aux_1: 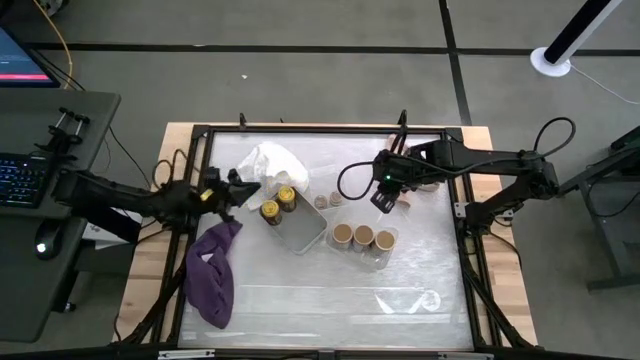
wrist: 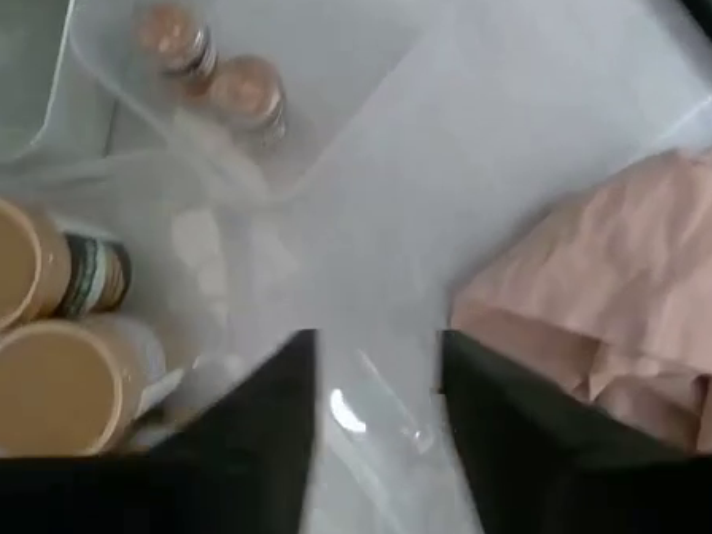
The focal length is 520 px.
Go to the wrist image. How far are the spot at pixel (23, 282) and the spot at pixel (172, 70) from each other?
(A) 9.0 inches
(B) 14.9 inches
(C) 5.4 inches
C
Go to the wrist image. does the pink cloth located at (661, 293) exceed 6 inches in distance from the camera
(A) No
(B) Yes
B
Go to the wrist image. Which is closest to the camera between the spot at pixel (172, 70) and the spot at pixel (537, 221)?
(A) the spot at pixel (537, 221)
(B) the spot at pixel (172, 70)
B
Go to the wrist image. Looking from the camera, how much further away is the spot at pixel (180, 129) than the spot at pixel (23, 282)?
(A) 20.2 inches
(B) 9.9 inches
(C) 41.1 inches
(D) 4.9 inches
D
